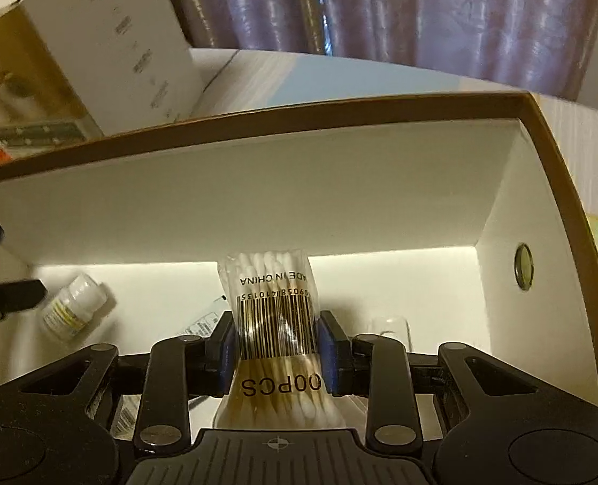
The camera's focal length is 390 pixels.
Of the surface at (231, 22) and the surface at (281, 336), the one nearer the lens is the surface at (281, 336).
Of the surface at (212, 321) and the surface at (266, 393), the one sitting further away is the surface at (212, 321).
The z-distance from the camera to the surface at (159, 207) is 0.197 metres.
